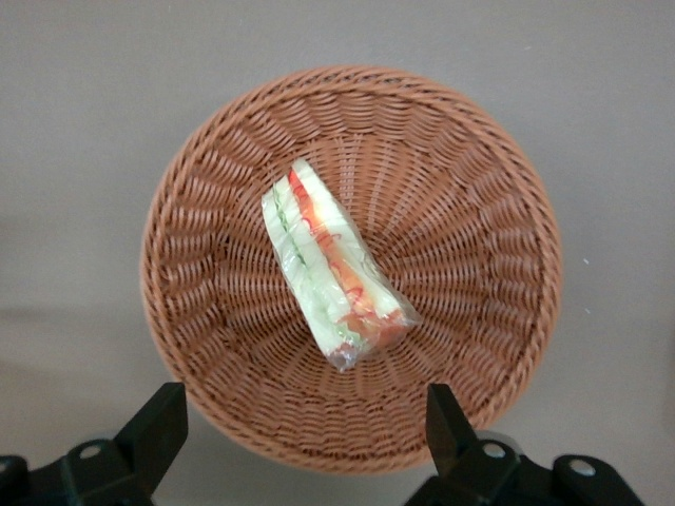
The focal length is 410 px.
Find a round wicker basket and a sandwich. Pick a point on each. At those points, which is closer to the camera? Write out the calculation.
Round wicker basket: pixel (475, 265), depth ≈ 32.0 cm
Sandwich: pixel (331, 269), depth ≈ 22.9 cm
Compare the depths: 22.9 < 32.0
Answer: sandwich
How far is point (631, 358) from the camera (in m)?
0.349
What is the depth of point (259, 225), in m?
0.320
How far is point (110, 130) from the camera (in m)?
0.323
